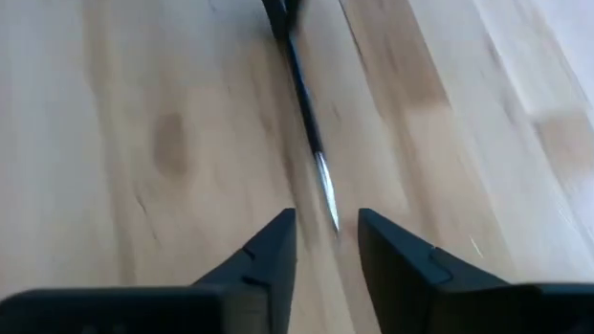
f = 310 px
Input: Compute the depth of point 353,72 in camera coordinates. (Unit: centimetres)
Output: Maybe 17.6 cm.
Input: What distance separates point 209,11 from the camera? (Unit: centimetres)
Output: Maybe 18.0 cm.
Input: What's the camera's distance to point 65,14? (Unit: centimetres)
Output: Point 65,14 sits about 17.2 cm away.
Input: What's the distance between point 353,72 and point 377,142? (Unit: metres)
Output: I'd say 0.043 m.
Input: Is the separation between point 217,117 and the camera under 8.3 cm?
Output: No
